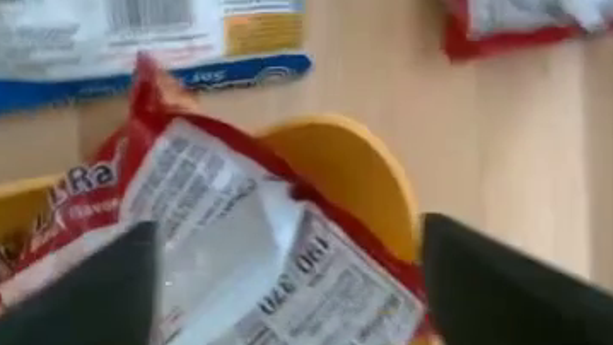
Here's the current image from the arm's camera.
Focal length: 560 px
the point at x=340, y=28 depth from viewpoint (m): 0.251
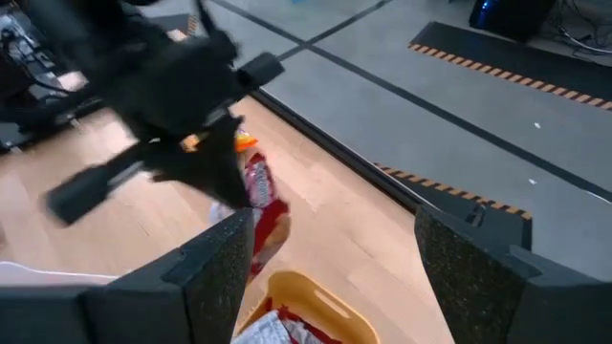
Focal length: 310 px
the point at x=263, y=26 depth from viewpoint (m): 2.647
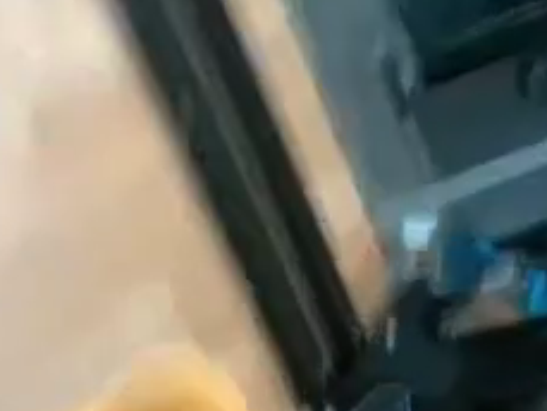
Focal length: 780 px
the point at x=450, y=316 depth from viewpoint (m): 0.467
